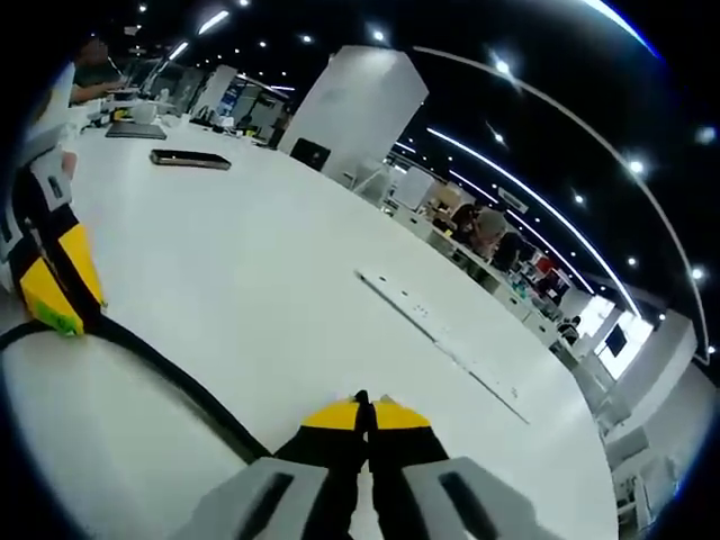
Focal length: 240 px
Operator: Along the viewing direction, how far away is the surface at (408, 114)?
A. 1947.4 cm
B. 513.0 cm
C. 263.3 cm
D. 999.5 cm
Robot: C. 263.3 cm
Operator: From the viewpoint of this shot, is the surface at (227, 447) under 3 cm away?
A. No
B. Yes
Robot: A. No
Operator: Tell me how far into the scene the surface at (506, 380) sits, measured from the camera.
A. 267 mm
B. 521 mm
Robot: A. 267 mm
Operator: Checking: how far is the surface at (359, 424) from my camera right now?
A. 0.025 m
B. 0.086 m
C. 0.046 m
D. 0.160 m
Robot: B. 0.086 m
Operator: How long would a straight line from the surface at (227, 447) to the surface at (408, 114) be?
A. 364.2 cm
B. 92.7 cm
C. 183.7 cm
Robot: A. 364.2 cm
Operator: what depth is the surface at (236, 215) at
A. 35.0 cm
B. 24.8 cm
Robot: B. 24.8 cm
